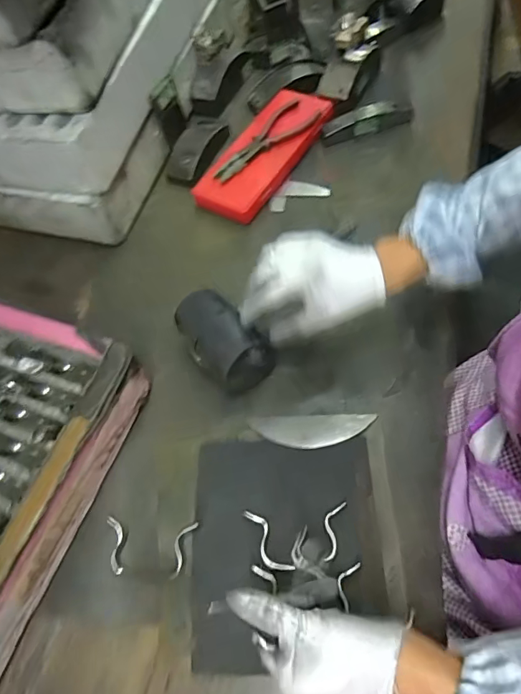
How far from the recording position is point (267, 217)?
660 millimetres

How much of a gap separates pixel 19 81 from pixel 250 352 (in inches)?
15.80

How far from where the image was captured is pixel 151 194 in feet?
2.333

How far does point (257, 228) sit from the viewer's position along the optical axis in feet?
2.137

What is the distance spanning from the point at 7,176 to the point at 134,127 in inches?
7.21

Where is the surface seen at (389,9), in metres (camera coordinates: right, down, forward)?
(0.238, -0.621, 0.836)

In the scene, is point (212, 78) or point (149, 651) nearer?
point (149, 651)

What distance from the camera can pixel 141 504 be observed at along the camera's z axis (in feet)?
1.565

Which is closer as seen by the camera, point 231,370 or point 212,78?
point 231,370

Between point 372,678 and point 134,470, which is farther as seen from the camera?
point 134,470

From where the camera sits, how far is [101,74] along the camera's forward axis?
1.768 ft

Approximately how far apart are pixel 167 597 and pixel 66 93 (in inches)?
21.66

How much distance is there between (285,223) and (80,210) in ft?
0.928

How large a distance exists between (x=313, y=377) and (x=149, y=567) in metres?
0.259

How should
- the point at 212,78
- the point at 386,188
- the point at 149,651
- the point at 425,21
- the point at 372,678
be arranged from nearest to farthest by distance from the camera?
the point at 372,678, the point at 149,651, the point at 386,188, the point at 212,78, the point at 425,21

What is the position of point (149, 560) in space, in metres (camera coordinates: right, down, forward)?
(-0.110, 0.211, 0.450)

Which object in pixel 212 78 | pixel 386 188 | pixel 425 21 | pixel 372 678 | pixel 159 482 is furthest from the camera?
pixel 425 21

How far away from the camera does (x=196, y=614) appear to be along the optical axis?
1.381ft

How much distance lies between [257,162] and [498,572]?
22.99 inches

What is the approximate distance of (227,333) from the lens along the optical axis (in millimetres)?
480

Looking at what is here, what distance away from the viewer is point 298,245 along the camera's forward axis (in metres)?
0.456

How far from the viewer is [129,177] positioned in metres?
0.673

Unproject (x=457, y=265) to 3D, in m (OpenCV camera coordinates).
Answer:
(0.182, -0.076, 0.421)
